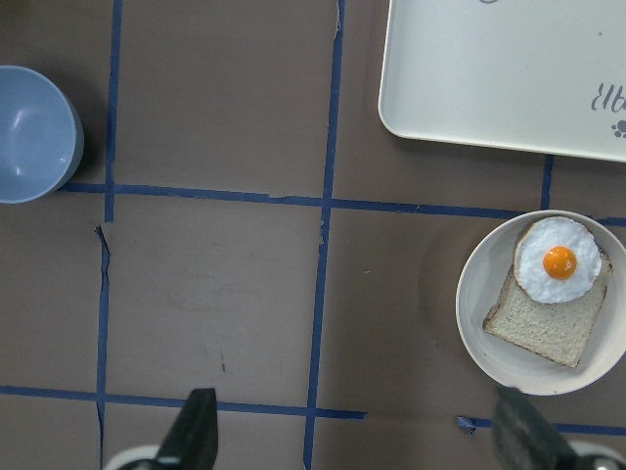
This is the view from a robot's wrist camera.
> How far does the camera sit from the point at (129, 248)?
0.507 m
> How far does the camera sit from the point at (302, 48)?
0.492 m
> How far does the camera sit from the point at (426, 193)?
0.501 m
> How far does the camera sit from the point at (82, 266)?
0.509 m
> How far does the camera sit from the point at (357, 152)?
0.499 m
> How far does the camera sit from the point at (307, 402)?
0.517 m
